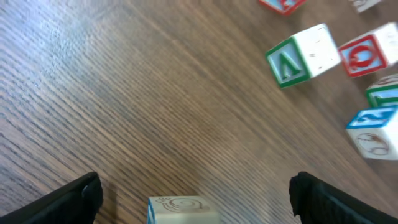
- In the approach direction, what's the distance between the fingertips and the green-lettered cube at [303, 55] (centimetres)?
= 5.8
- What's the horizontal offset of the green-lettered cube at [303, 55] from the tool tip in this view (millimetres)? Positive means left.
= -66
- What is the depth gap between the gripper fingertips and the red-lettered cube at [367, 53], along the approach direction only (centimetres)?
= 9.6
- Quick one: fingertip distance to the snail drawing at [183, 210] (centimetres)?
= 1.3
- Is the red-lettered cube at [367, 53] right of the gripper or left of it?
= right
